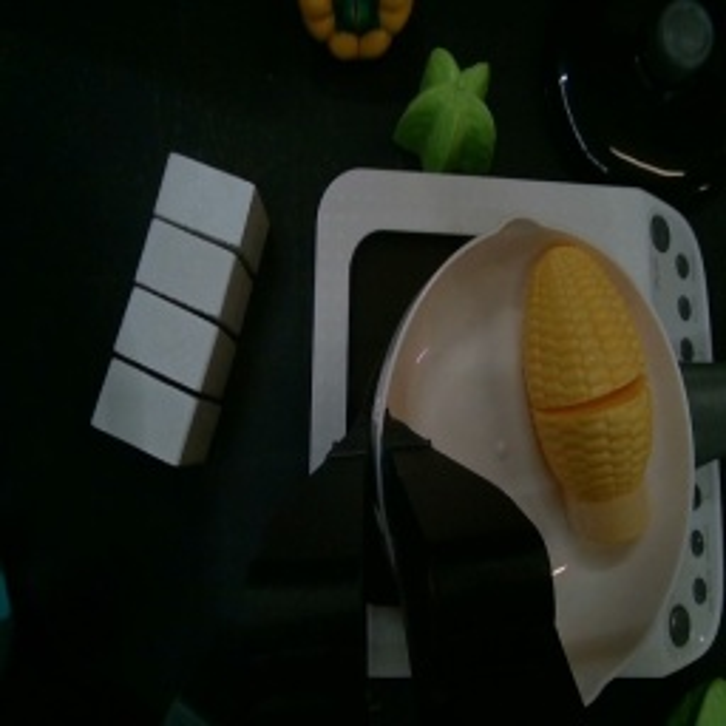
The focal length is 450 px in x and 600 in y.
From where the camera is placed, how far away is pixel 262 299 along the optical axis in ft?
0.67

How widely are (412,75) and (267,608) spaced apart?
0.20 metres

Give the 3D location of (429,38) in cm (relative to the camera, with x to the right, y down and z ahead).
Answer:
(3.2, -12.3, 22.0)

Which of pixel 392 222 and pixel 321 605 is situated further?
pixel 392 222

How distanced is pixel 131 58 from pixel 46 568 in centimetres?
17.9

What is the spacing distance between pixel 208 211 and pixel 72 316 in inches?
3.17

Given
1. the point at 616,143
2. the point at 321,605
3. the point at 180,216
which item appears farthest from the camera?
the point at 616,143

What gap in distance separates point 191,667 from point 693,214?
28.5 centimetres

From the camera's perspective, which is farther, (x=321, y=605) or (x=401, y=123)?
(x=401, y=123)

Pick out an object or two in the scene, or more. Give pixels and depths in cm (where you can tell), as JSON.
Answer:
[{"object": "pan", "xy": [472, 384]}, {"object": "white toy stove", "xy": [370, 228], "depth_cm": 18.0}, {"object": "yellow corn cob", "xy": [591, 355]}]

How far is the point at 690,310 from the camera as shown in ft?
0.63

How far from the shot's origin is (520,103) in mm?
221

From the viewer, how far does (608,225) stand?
18.8 cm

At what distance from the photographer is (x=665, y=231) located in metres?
0.19

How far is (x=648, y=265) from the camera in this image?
0.618ft

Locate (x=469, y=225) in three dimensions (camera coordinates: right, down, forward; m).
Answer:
(0.043, -0.044, 0.183)

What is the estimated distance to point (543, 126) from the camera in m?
0.22

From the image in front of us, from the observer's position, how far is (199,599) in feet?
0.63
